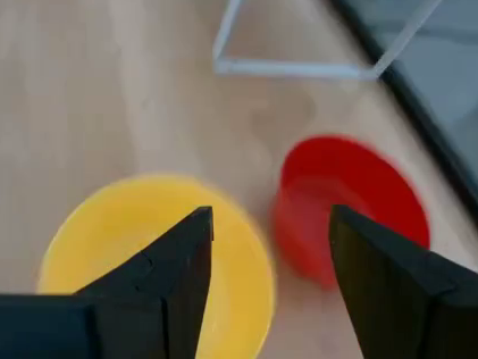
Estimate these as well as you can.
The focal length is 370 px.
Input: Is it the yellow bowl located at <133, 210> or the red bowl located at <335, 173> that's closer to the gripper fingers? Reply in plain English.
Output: The closer one is the yellow bowl.
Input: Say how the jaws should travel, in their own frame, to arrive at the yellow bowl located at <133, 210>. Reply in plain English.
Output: Move 2.8 inches left, 2.2 inches down and 4.2 inches forward.
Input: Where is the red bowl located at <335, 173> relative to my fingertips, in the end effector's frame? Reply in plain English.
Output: Measured from the fingertips in the gripper's own frame, the red bowl located at <335, 173> lies 3.0 inches right, 2.7 inches down and 7.5 inches forward.
